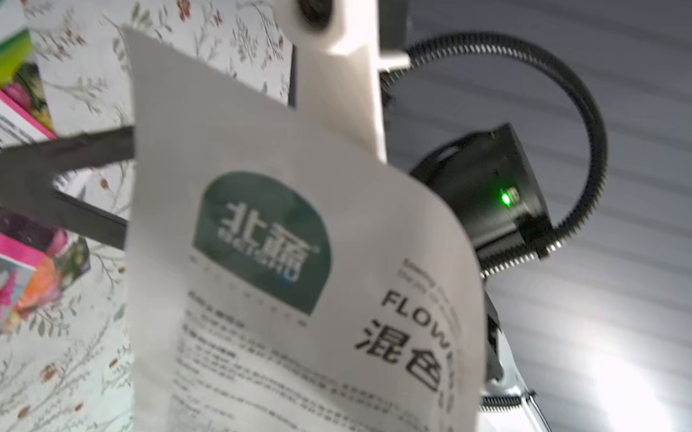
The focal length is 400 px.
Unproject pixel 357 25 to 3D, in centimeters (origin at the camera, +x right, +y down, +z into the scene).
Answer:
(0.6, -6.3, 15.0)

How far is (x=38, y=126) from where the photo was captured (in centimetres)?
27.4

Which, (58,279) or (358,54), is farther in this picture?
(58,279)

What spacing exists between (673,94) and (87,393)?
0.723m

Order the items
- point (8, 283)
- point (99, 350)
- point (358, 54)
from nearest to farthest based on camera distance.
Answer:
point (358, 54) < point (8, 283) < point (99, 350)

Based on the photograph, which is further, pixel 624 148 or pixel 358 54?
pixel 624 148

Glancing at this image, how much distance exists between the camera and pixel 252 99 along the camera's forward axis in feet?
0.288

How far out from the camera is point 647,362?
577 mm

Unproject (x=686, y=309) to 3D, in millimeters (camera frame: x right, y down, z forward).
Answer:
(551, 140, 537)

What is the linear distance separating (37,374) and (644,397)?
80.8 cm

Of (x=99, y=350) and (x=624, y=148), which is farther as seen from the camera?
(x=624, y=148)

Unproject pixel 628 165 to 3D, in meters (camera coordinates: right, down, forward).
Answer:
(0.414, -0.072, 0.518)

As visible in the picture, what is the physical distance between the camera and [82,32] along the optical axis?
0.965 feet

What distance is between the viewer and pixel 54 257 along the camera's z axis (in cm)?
30.3

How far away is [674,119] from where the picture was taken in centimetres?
48.6

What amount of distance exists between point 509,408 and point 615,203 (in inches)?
16.44

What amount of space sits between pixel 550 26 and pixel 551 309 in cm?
40.6

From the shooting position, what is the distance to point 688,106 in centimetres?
47.7

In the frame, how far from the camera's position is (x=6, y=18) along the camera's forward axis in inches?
10.03

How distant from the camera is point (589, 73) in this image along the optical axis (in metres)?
0.508

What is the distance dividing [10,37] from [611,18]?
23.24 inches

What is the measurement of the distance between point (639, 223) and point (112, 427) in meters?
0.686

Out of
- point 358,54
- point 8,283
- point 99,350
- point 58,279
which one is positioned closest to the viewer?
point 358,54
